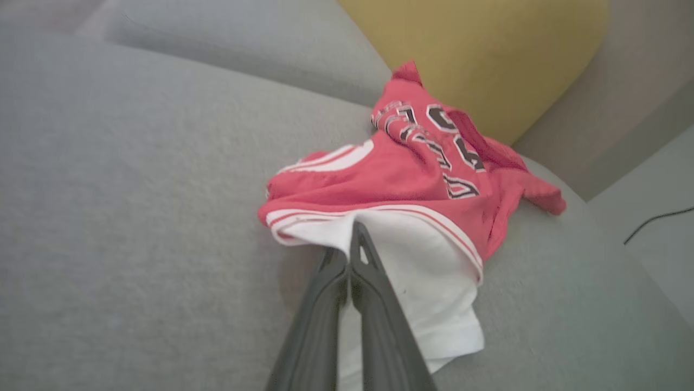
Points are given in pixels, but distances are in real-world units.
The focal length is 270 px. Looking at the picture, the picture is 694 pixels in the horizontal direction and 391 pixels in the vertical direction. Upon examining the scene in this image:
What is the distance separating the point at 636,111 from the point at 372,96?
0.557 meters

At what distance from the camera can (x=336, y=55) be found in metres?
0.522

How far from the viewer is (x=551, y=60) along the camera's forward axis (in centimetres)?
52.3

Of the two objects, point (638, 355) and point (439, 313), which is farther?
point (638, 355)

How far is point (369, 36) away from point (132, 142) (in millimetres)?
862

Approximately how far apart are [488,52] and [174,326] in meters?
0.626

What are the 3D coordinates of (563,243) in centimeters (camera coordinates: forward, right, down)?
(32.0, 26.7, 4.4)

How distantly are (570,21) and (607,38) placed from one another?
200 mm

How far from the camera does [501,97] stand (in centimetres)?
56.3

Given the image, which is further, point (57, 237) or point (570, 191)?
point (570, 191)

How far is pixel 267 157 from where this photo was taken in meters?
0.205

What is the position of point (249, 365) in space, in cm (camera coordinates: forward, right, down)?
(11.7, -4.4, 7.1)

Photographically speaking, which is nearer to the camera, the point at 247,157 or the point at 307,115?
the point at 247,157

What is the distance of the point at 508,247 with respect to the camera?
25.5 cm

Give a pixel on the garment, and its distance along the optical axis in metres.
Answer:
(412, 179), 0.188 metres

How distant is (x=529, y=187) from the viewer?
0.318m

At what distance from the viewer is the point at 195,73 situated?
0.255m

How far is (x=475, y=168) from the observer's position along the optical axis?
0.833ft
